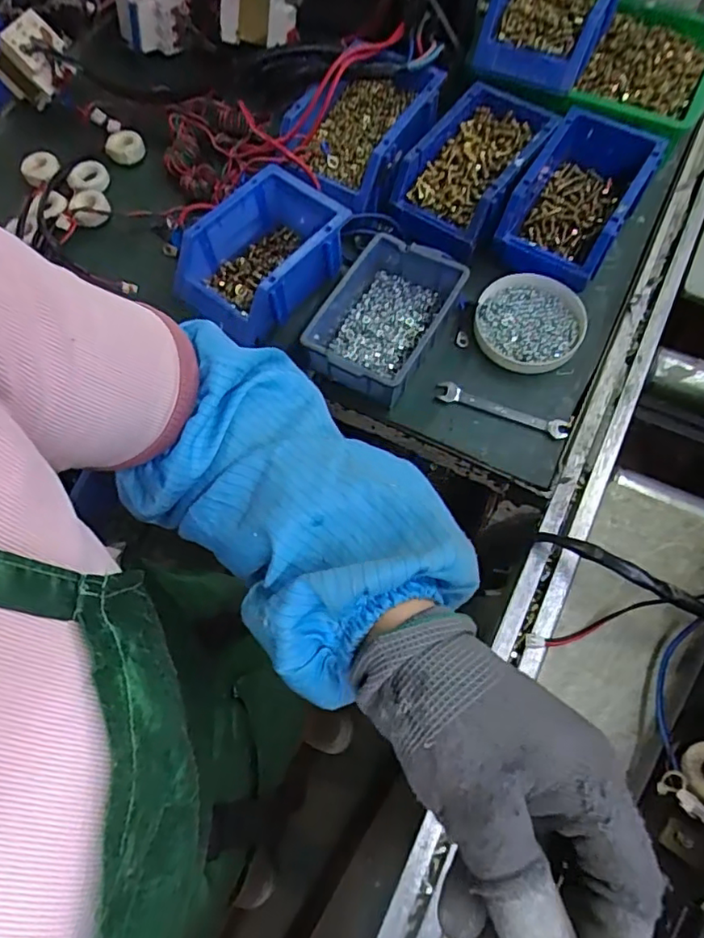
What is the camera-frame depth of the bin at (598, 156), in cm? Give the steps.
Edges: (610, 119), (520, 272)
True size parallel to the image plane ≈ 17.9 cm
Apparent size = √((610 - 520)² + (272 - 119)²) = 178 px
Focal length ≈ 580 px
Distance from the camera = focal length × true size / apparent size = 580 × 17.9 / 178 = 58.3 cm
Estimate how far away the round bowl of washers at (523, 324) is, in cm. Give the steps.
Edges: (473, 324), (587, 324)
True size parallel to the image plane ≈ 11.3 cm
Apparent size = 587 - 473 = 114 px
Distance from the camera = focal length × true size / apparent size = 580 × 11.3 / 114 = 57.5 cm
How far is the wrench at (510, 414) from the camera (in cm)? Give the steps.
Edges: (435, 389), (570, 433)
True size parallel to the image plane ≈ 13.2 cm
Apparent size = √((570 - 435)² + (433 - 389)²) = 142 px
Distance from the camera = focal length × true size / apparent size = 580 × 13.2 / 142 = 53.9 cm
